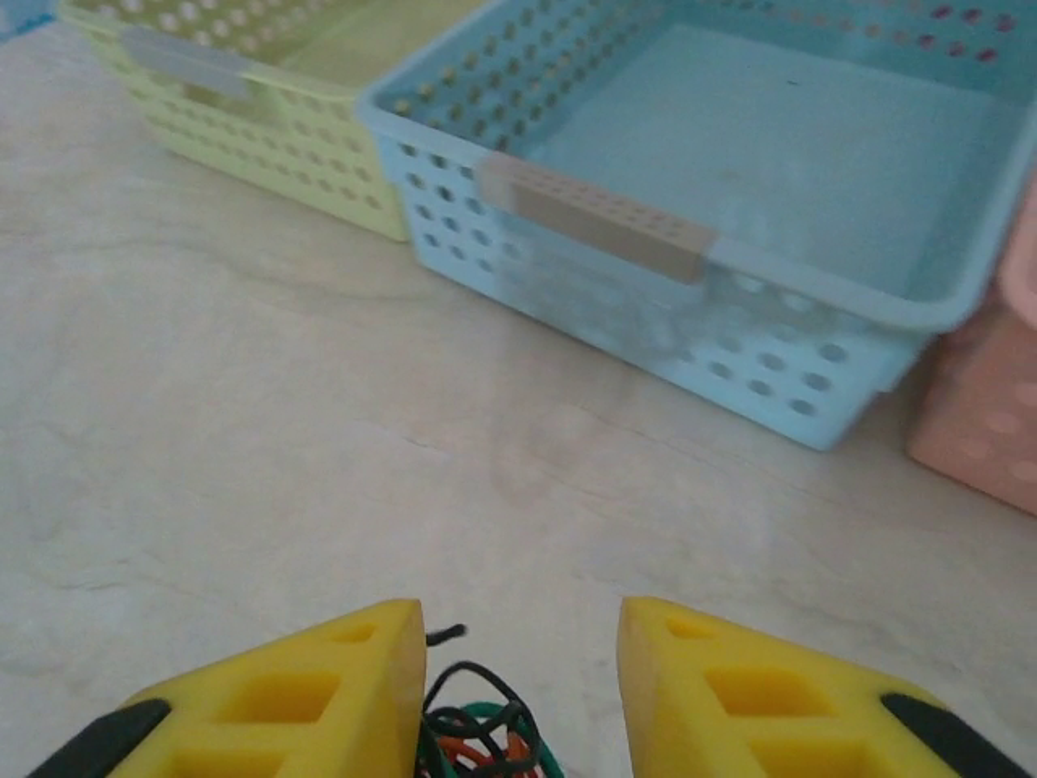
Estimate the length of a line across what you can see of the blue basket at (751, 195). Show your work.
Actual size ≈ 20.5 cm
Opposite edges: (410, 223), (1007, 223)
Apparent size = 1007 − 410 = 597 px
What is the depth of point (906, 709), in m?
0.06
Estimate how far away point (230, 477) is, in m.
0.24
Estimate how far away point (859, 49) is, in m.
0.36
